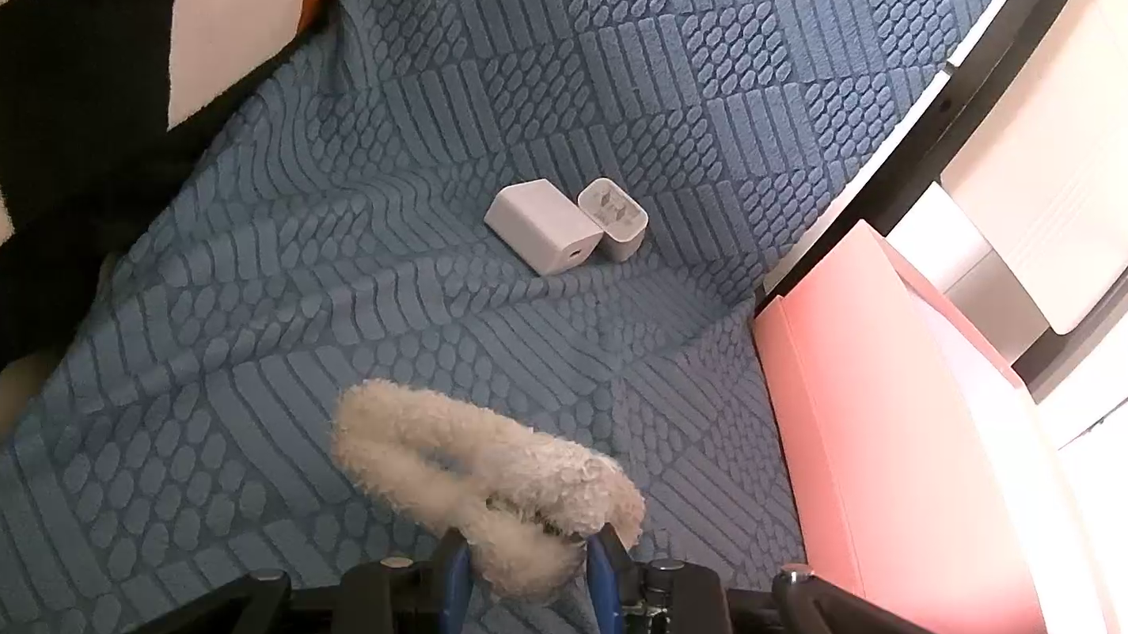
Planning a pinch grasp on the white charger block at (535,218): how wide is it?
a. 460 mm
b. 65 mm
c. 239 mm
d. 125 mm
b
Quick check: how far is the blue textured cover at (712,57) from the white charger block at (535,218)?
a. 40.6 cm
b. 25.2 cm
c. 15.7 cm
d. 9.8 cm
c
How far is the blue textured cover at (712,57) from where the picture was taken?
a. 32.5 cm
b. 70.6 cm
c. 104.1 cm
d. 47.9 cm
a
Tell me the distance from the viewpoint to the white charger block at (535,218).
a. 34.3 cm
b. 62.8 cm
a
